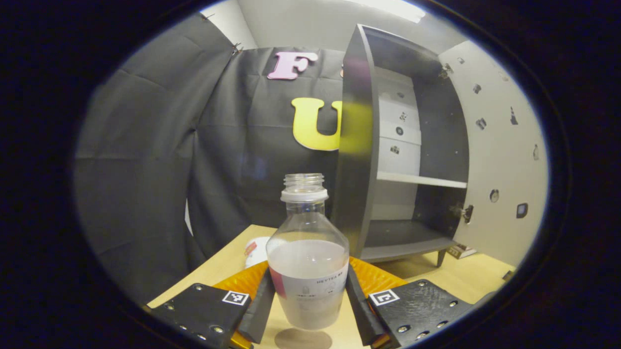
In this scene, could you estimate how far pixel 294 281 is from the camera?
80 mm

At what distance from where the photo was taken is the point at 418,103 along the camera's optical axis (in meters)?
0.60

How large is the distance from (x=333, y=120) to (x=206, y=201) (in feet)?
2.74

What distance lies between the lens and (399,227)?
0.49 metres

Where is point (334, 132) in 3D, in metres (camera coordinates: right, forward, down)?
(0.125, 0.790, -0.248)

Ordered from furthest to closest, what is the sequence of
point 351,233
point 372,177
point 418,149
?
point 418,149 → point 351,233 → point 372,177

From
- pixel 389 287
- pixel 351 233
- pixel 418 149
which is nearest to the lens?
pixel 389 287

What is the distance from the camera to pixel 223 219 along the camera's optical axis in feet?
2.40

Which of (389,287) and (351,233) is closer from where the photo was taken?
(389,287)

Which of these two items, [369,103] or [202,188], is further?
[202,188]

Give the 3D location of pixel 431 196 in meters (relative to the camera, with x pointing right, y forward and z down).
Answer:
(0.492, 0.508, 0.097)

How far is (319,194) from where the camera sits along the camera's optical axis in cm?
10.4

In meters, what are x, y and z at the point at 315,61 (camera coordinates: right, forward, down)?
(0.034, 0.855, -0.915)

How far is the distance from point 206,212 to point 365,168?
821 millimetres

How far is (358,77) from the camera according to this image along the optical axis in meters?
0.41

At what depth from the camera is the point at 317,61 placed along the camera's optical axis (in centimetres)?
85.8

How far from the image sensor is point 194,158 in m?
0.70

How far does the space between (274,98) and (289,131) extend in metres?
0.26

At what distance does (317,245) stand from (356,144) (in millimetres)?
381

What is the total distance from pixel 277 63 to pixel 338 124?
0.68 metres

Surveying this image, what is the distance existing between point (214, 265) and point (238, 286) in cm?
44.9

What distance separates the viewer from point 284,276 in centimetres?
8.3

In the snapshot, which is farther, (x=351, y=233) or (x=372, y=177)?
(x=351, y=233)
